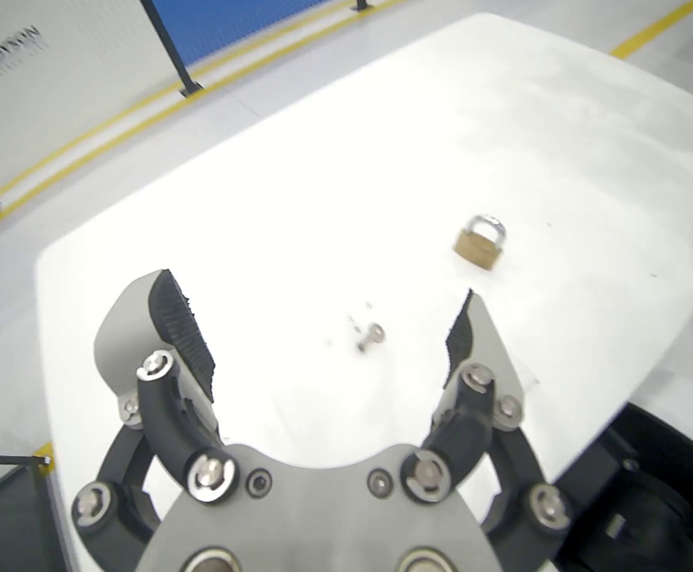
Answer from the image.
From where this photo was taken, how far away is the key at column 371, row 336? 11.1 in.
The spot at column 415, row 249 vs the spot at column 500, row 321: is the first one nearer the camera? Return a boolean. False
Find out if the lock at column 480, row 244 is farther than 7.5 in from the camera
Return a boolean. True
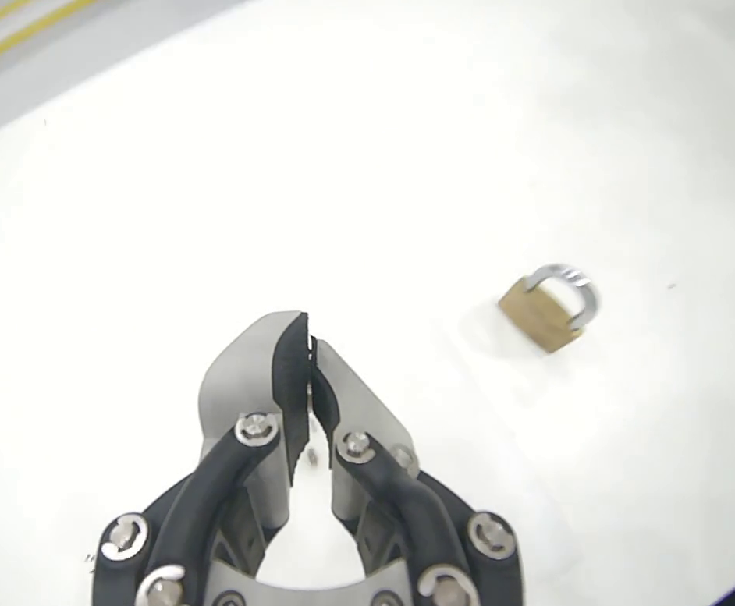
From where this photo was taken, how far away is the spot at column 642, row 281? 10.3 in.
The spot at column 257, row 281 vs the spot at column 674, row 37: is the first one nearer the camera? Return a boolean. True
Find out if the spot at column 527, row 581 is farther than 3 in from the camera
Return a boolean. True
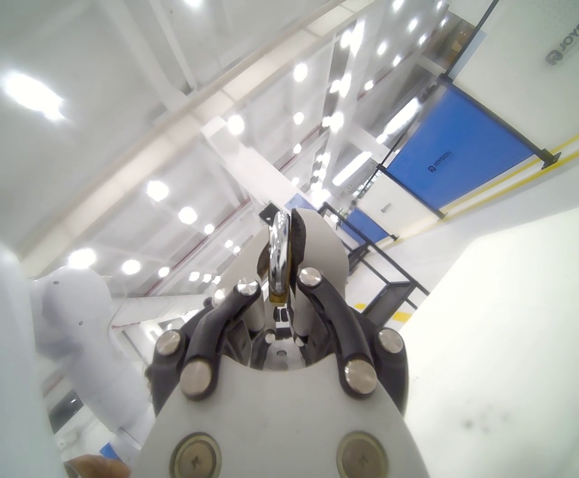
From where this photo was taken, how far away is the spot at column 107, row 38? 72.9 in.
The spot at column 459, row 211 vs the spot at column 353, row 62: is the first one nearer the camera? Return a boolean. True
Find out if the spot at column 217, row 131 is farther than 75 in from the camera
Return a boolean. True
